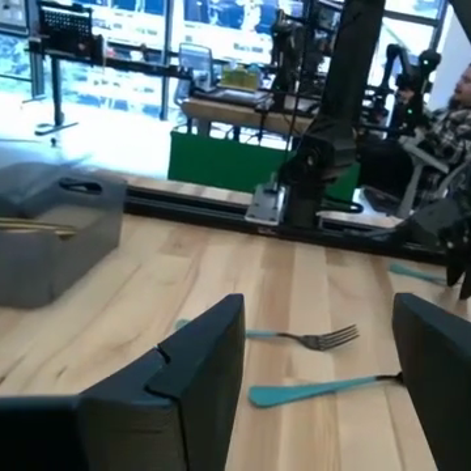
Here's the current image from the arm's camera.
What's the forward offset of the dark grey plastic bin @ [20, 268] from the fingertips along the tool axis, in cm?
24.6
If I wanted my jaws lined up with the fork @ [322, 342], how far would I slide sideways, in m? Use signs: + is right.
+0.029
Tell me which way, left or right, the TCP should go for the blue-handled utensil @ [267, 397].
left
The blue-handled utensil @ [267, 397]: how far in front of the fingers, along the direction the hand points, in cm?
17.8
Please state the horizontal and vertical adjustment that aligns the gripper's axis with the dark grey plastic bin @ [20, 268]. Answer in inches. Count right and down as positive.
[-9.6, +3.8]
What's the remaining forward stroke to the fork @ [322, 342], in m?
0.259
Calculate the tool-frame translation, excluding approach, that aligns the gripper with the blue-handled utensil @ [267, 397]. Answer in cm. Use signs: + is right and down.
[-2.2, +17.8]
